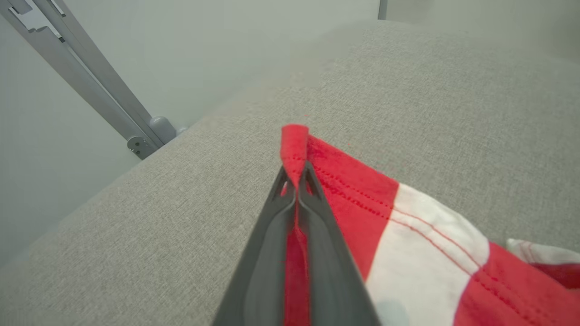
how far away is pixel [179, 280] from the camera in this shot
[centimetres] Answer: 11.8 cm.
Estimate how far pixel [77, 312] lies from pixel [179, 280] in the physical scene. [centimetres] Answer: 5.7 cm.
Need to know the nearer one: pixel [254, 67] or pixel [77, 312]. Answer: Pixel [77, 312].
